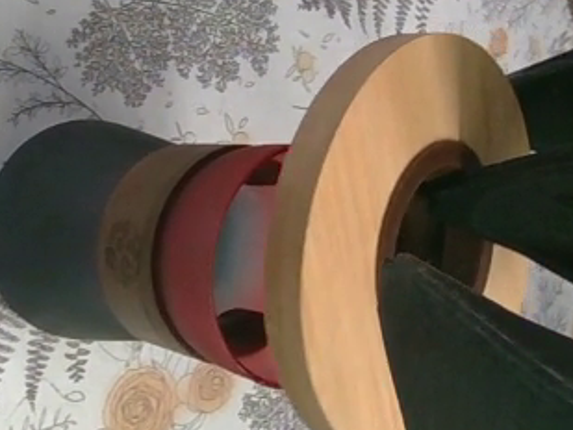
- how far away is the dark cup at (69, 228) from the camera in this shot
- About 26.3 centimeters.
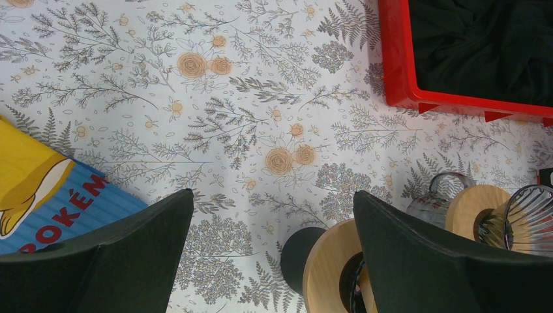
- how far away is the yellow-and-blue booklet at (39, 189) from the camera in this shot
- About 29.9 centimeters.
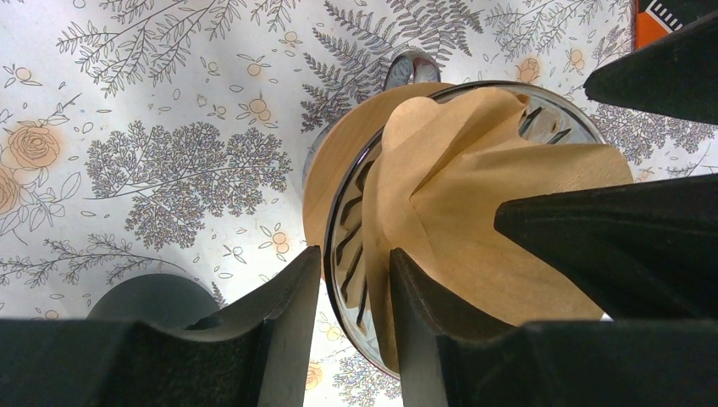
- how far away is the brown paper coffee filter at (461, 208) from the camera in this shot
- About 13.9 centimeters.
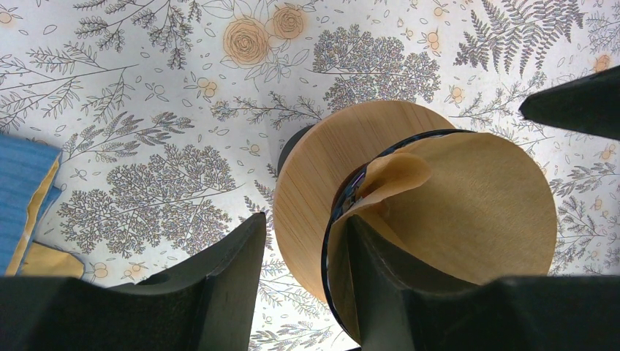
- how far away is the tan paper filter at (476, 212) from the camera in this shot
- About 13.9 centimeters.
